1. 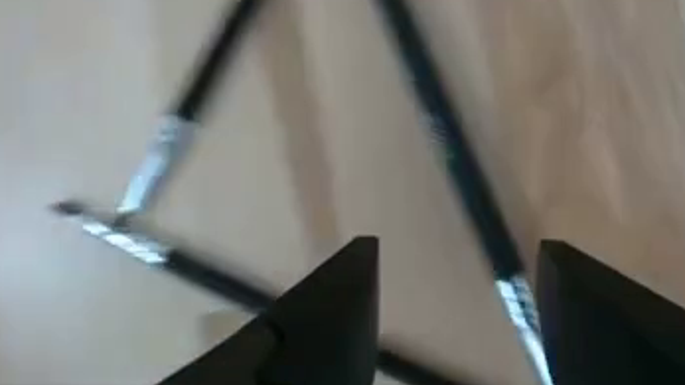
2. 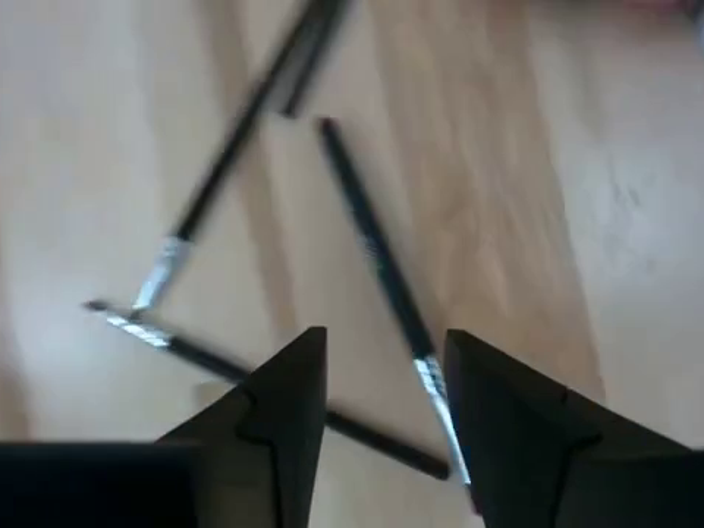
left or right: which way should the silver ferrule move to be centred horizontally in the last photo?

right

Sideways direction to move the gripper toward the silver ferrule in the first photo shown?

left

